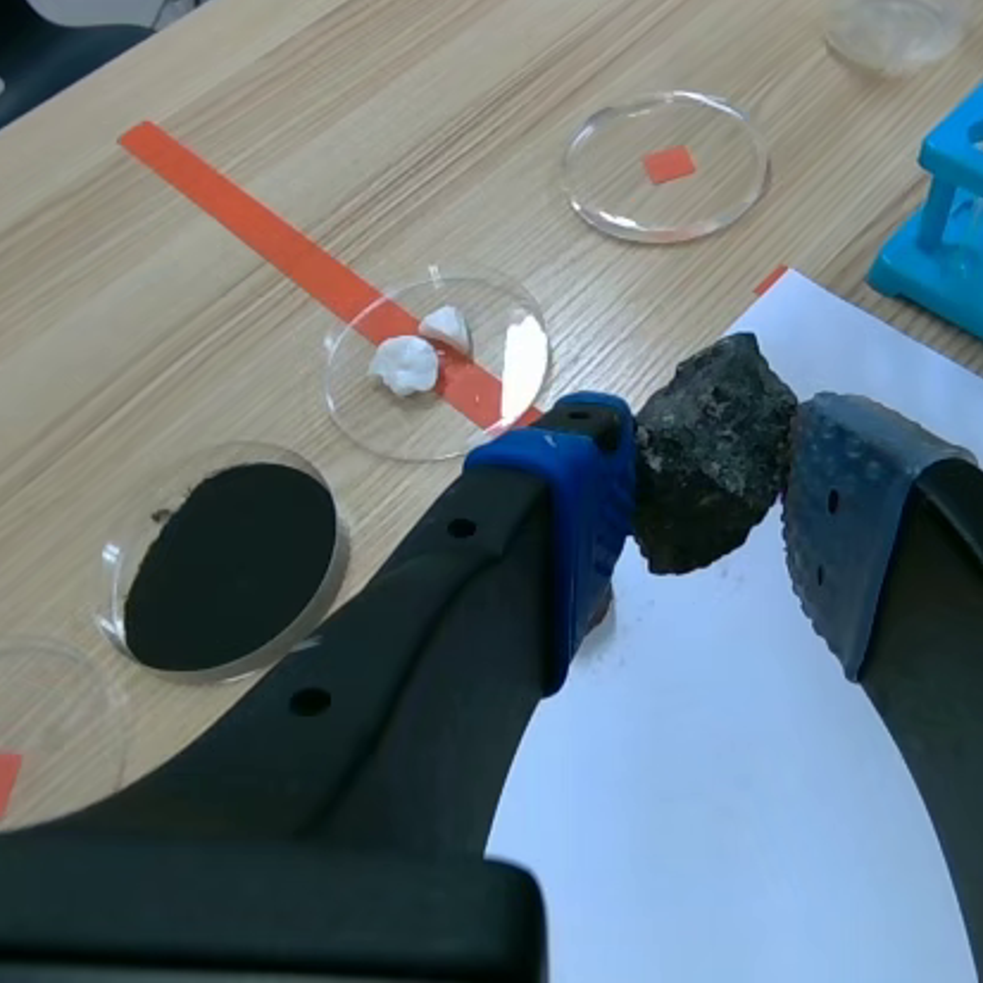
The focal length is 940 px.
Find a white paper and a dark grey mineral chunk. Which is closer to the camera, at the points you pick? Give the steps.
White paper: at (717, 817), depth ≈ 26.4 cm
Dark grey mineral chunk: at (717, 429), depth ≈ 14.6 cm
Depths: 14.6 < 26.4
Answer: dark grey mineral chunk
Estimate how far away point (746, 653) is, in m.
0.29
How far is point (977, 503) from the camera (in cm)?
10.4
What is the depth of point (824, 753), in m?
0.27
